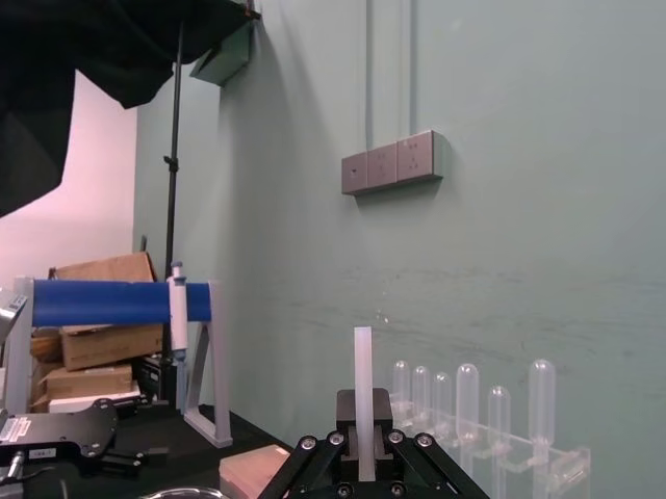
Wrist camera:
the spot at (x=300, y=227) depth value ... 1.16 m.
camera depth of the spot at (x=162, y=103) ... 2.15 m.
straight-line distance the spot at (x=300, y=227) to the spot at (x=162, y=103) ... 1.47 m.
